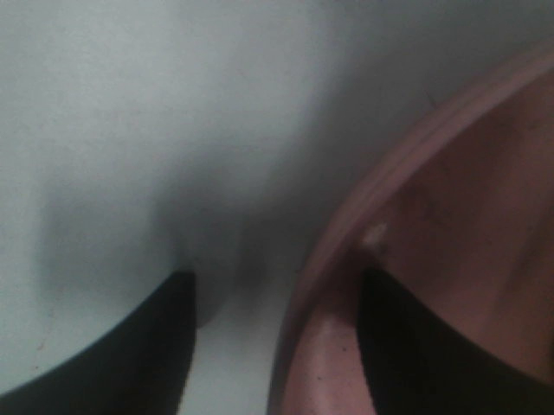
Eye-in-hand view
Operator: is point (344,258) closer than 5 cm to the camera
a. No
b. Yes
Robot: a.
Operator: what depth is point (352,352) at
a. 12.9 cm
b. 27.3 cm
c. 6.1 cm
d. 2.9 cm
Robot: a.
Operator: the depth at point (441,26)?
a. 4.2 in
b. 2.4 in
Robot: a.
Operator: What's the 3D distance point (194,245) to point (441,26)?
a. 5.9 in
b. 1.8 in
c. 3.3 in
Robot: c.
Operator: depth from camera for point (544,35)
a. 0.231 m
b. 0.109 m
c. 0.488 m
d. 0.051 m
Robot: b.
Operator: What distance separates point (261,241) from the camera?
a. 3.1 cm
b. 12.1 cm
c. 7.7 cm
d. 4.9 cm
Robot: b.
